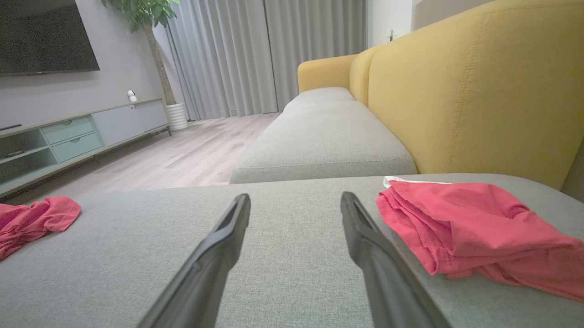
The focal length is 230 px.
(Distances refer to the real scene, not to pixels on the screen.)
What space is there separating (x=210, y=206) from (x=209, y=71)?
154.43 inches

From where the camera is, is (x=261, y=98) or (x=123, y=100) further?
(x=261, y=98)

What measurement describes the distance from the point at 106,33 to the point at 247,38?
1.778 meters

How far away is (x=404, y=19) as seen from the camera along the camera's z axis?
1.595 metres

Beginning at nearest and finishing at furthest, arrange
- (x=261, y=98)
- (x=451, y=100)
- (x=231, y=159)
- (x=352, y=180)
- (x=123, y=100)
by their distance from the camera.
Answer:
(x=352, y=180) < (x=451, y=100) < (x=231, y=159) < (x=123, y=100) < (x=261, y=98)

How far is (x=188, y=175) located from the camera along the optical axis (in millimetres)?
1607

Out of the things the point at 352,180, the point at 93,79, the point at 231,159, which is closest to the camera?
the point at 352,180

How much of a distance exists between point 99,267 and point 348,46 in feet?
12.520

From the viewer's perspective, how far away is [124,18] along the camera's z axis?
2706mm

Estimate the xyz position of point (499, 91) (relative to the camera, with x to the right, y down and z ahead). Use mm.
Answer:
(416, -182, 433)

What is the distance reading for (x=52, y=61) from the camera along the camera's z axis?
73.62 inches

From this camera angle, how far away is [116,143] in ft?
7.134

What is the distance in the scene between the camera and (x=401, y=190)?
271 mm

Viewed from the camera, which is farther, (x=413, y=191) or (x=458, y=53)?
(x=458, y=53)

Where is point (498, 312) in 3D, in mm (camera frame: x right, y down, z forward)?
(173, 109, 179)

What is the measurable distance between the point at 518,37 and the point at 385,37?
213.3 centimetres

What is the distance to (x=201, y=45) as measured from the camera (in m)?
3.476

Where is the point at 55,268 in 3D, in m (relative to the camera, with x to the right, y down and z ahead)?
(-0.326, 0.118, 0.293)

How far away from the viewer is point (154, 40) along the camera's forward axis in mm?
2902

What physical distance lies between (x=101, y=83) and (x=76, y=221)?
9.572 feet

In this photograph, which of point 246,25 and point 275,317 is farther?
point 246,25

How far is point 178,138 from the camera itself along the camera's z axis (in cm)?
282.0
